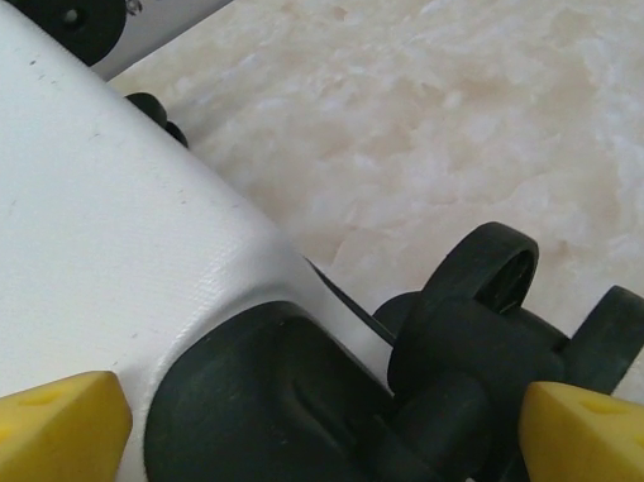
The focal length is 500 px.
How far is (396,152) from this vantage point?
1.143 feet

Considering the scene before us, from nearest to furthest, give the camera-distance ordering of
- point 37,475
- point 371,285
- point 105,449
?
1. point 37,475
2. point 105,449
3. point 371,285

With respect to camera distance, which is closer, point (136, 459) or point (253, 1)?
point (136, 459)

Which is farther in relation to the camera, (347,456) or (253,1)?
(253,1)

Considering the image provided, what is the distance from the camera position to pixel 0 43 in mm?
147

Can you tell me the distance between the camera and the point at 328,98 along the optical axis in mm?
377

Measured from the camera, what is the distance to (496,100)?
34.9 cm

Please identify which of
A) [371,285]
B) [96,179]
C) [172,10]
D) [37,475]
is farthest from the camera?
[172,10]

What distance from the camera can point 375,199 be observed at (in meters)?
0.34

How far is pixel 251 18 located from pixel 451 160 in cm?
22.2

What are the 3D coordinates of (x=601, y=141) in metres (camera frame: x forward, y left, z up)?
(0.322, -0.183, 0.065)

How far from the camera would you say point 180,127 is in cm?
39.5

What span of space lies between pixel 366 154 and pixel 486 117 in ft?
0.29

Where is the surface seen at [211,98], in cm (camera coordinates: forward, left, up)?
(39.9, 8.9, 11.6)

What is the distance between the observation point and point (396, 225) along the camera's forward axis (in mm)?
328

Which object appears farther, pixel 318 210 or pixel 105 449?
pixel 318 210

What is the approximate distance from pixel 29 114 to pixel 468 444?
0.14m

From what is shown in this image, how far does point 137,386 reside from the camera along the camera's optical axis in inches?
3.90

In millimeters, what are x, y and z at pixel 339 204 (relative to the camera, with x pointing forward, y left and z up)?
(341, -12, 25)

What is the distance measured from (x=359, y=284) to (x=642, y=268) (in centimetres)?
16.5

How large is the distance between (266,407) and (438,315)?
48mm

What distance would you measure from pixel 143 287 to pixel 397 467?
0.06 meters

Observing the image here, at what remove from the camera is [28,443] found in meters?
0.07
